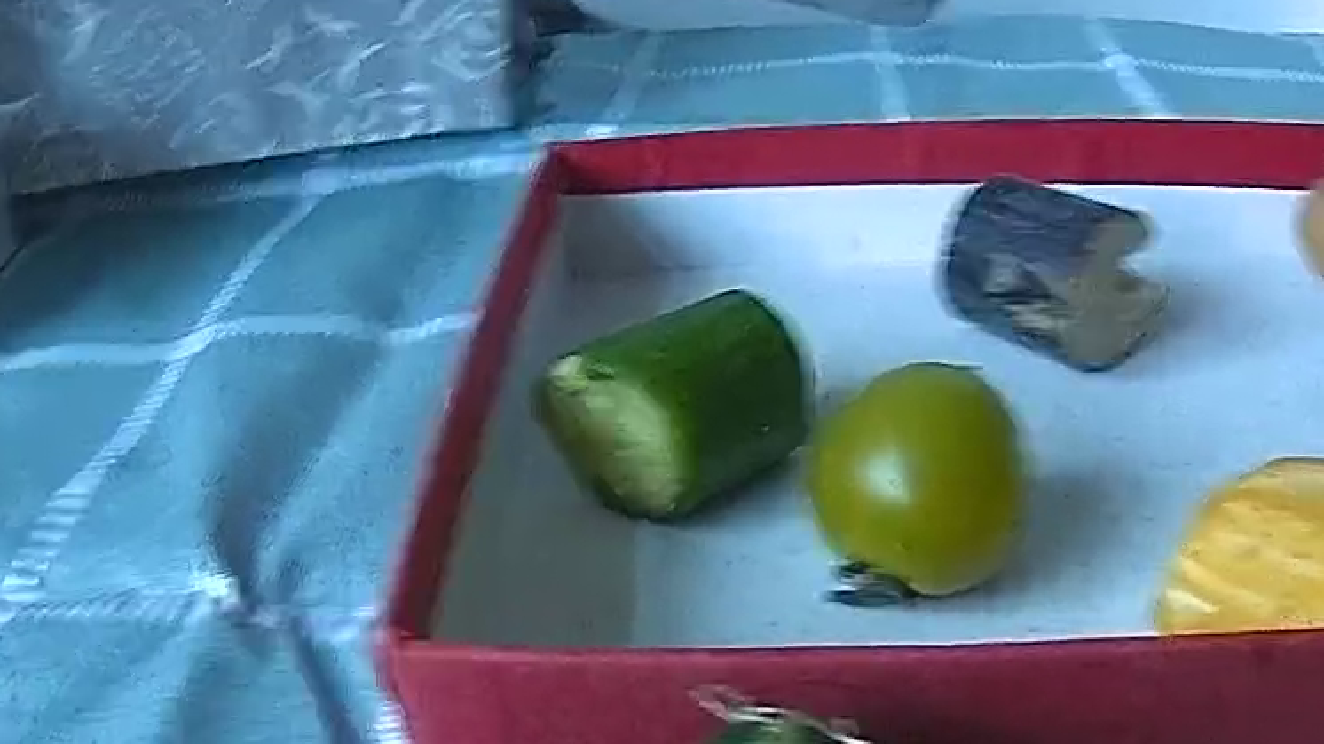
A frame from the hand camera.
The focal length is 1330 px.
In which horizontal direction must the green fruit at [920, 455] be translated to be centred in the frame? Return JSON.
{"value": "left"}
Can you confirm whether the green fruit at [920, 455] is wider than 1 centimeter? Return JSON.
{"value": true}
